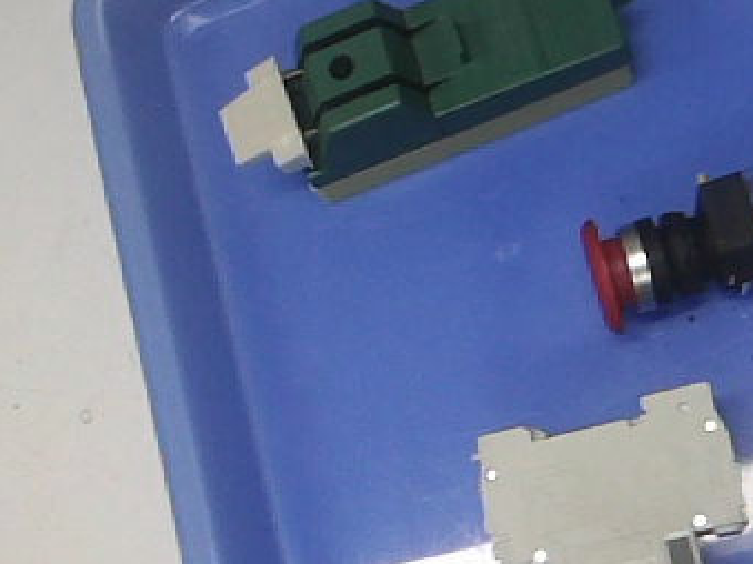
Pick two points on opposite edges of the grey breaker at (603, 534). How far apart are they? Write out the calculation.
Real size ≈ 7.4 cm
Endpoints: (497, 560), (743, 500)
Size in the image = √((743 − 497)² + (560 − 500)²) = 253 px
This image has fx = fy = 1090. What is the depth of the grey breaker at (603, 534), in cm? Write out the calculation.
Depth = focal length × real size ÷ size in the image = 1090 × 7.4 ÷ 253 = 31.9 cm
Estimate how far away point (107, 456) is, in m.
0.410
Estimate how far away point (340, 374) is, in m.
0.389
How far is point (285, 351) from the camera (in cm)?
39.5
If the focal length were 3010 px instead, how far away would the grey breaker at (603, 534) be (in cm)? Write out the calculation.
Depth = focal length × real size ÷ size in the image = 3010 × 7.4 ÷ 253 = 88.0 cm
